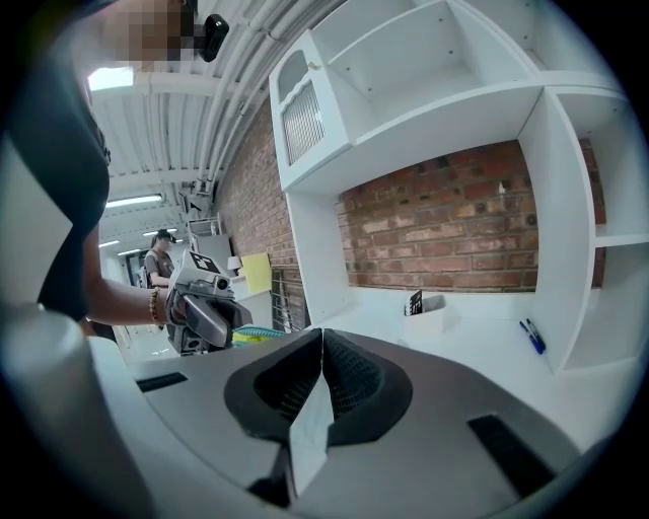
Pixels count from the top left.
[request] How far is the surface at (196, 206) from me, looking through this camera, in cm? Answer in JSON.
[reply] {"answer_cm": 284.1}
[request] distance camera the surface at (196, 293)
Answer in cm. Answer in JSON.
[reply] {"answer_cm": 18.3}
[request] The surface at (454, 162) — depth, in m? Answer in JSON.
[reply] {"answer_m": 0.369}
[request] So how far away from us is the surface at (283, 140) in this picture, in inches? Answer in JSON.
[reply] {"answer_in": 17.7}
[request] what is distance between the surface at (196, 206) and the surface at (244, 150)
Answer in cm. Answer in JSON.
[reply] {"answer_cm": 244.2}
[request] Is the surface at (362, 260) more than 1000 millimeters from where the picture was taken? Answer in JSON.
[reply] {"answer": false}
